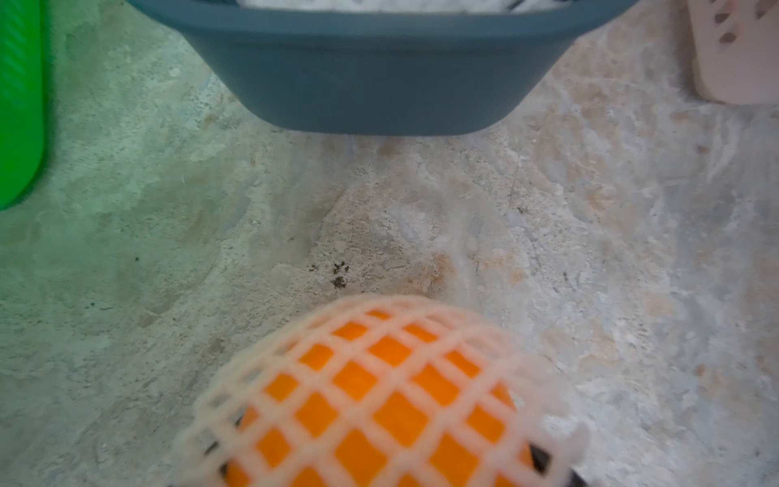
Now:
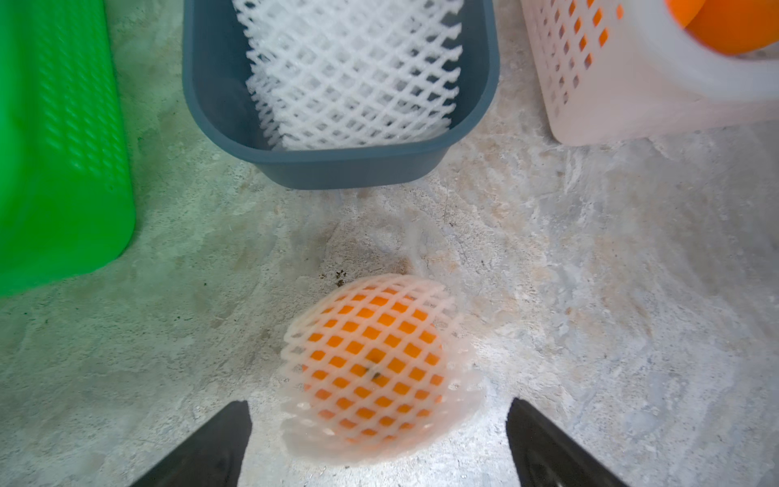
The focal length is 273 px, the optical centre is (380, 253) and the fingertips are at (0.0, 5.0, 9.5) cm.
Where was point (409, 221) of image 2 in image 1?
[454, 198]
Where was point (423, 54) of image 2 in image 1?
out of view
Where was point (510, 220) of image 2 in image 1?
[615, 213]
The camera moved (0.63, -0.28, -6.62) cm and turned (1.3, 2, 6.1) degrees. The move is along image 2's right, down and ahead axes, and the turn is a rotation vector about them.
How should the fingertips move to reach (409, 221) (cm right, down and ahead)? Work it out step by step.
Match in image 1: (454, 198)
Lens distortion: small
Without the rotation = (454, 198) rotated by (-1.3, -2, -6.1) degrees = (438, 198)
Disparity in x = 438 - 409 = 29 px
Pixels from centre = 438 - 380 = 58 px
Depth = (focal length × move right - pixels from centre × move ahead) / disparity = (273 × 0.63 - 58 × (-6.62)) / 29 = (171.99 - (-383.96)) / 29 = 555.95 / 29 = 19.2 cm
Right of the camera ≈ 2.0 cm
Down from the camera ≈ -2.1 cm
From the fingertips = (right, down, depth) - fingertips = (2.0, -2.1, 19.2) - (0.0, 5.0, 9.5) = (2.0, -7.1, 9.7) cm
Would the fingertips close on that exact spot? no
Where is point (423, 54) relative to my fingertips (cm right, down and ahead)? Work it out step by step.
Match in image 1: out of view, so can't triangulate
Depth by eye ≈ 14.0 cm
Right of the camera ≈ 2.2 cm
Down from the camera ≈ -9.6 cm
From the fingertips = (right, down, depth) - fingertips = (2.2, -9.6, 14.0) - (0.0, 5.0, 9.5) = (2.2, -14.6, 4.5) cm
Would the fingertips close on that exact spot? no
